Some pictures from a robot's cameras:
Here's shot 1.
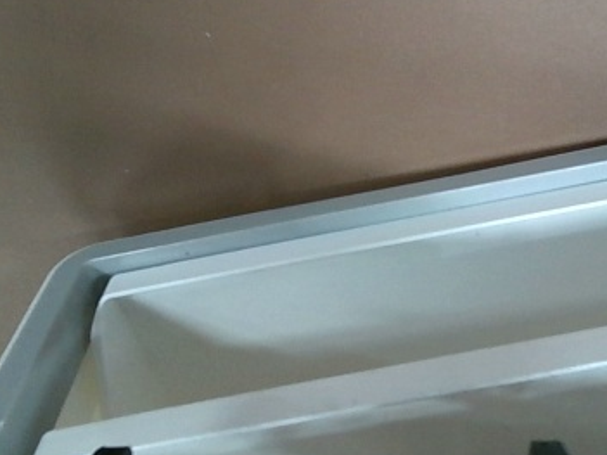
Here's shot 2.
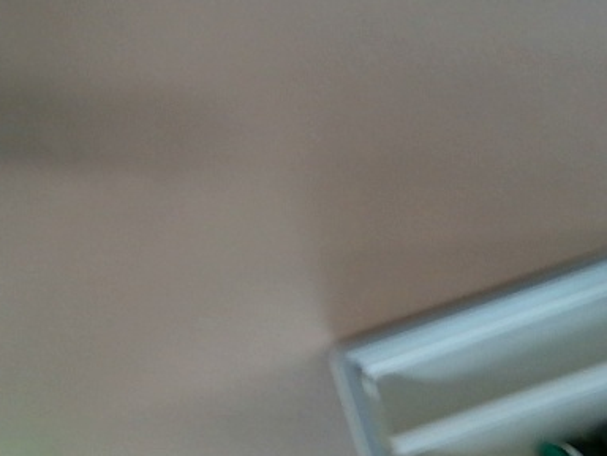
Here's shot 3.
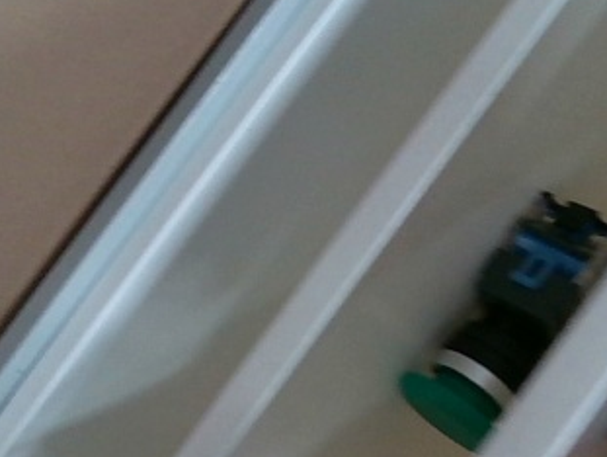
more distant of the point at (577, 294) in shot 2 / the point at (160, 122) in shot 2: the point at (577, 294) in shot 2
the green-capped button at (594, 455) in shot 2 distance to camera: 0.416 metres
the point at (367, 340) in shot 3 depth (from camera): 0.215 metres
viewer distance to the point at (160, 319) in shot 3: 0.246 metres
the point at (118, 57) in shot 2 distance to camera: 0.298 metres
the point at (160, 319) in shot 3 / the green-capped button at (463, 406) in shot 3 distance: 0.100 metres
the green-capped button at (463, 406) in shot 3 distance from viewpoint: 0.219 metres
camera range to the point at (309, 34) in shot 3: 0.253 metres
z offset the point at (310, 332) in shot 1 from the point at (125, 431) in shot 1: 0.057 metres
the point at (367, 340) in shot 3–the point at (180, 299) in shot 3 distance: 0.068 metres
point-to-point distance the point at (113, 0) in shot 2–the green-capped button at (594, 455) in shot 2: 0.405 metres
